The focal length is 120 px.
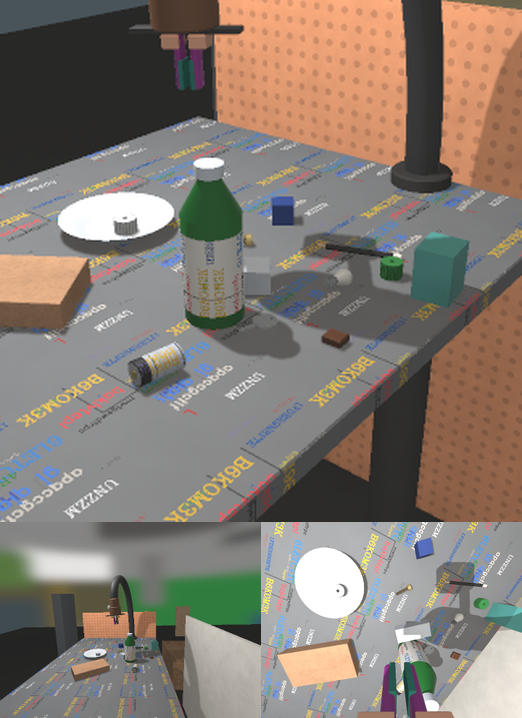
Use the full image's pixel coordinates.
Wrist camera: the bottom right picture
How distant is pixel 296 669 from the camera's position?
1.056ft

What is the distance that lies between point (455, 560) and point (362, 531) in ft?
0.72

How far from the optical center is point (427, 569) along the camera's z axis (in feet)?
0.95

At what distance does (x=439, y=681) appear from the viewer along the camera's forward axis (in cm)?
39.0

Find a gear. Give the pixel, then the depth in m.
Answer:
(336, 590), 0.277 m

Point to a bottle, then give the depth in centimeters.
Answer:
(423,670), 22.2 centimeters

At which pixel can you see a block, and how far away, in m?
(413, 630), 0.302 m

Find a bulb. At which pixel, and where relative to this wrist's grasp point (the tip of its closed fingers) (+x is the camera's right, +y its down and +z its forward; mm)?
(457, 618), offset (162, -51, 202)

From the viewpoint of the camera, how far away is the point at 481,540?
277 millimetres

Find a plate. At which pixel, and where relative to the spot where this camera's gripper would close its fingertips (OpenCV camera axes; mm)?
(321, 579), offset (-170, -141, 175)

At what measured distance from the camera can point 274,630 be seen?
32.2 centimetres

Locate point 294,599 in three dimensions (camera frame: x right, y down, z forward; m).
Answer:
(-0.239, -0.049, 0.300)

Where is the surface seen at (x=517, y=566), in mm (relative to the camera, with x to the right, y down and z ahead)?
(306, -130, 296)

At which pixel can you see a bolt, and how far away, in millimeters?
(404,590), 293 millimeters

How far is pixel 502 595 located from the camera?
31.6cm

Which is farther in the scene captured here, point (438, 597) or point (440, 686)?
point (440, 686)

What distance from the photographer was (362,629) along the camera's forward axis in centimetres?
32.9

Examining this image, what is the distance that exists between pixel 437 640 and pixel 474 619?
0.369 feet

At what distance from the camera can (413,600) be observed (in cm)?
31.1

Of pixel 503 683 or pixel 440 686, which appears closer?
pixel 440 686

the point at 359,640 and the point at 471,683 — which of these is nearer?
the point at 359,640

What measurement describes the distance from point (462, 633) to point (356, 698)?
0.39 metres

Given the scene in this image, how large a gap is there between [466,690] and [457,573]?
0.66 m
